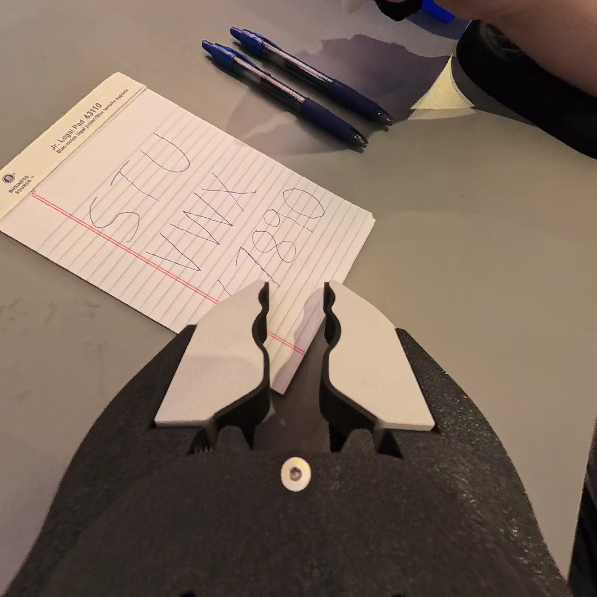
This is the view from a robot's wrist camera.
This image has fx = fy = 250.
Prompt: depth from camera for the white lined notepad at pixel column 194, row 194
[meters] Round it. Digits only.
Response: 0.16

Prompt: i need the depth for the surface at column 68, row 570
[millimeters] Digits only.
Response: 38

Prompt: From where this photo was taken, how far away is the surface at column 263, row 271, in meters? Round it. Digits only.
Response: 0.15

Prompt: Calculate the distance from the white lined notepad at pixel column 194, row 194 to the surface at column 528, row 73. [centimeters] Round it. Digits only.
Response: 28

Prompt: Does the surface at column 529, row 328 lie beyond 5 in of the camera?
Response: Yes.

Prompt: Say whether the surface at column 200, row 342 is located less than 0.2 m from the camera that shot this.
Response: Yes.

